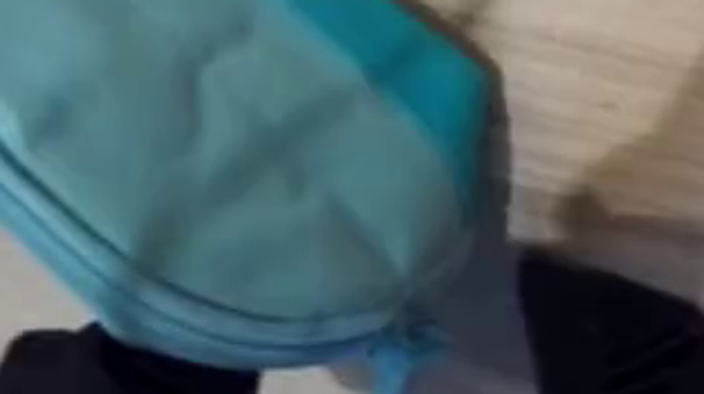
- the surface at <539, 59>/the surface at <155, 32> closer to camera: The surface at <155, 32>
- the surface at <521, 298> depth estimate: 8 in
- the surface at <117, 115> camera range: 6 in
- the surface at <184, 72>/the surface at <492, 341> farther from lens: The surface at <492, 341>
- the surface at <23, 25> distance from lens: 6 in
